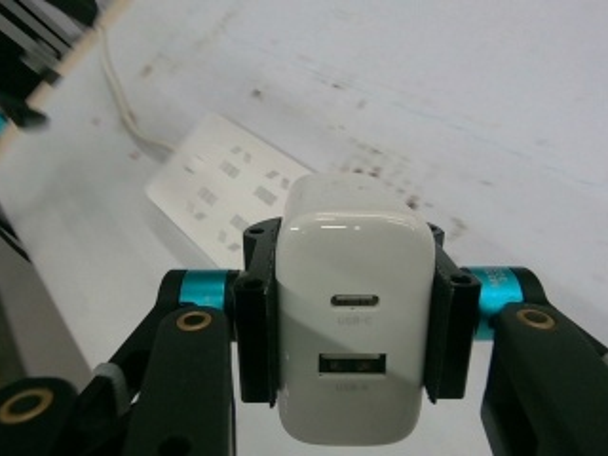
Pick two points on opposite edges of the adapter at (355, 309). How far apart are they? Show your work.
True size ≈ 3.0 cm
Opposite edges: (280, 309), (428, 309)
Size in the image = 428 - 280 = 148 px
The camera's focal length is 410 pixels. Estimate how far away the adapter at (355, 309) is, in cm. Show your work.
Depth = focal length · true size / size in the image = 410 · 3.0 / 148 = 8.3 cm
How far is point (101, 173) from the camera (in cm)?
41.0
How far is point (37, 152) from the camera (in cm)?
48.0
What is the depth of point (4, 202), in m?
0.467
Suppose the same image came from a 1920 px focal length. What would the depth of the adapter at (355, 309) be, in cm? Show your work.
Depth = focal length · true size / size in the image = 1920 · 3.0 / 148 = 38.9 cm
